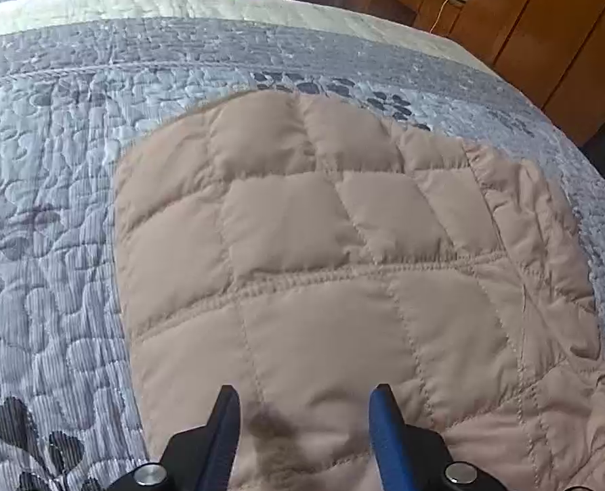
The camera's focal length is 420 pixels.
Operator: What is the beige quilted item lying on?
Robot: The beige quilted item is lying on a grey patterned bedspread.
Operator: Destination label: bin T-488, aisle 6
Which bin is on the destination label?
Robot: Bin T-488
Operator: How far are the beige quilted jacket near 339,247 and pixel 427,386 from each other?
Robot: 0.066 m
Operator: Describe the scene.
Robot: A beige quilted item with stitched squares lies spread out on a patterned grey bedspread. Two dark gripper fingers reach in from the bottom edge, and brown wooden panelling shows at the top right.
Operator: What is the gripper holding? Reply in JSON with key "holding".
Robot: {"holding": null}
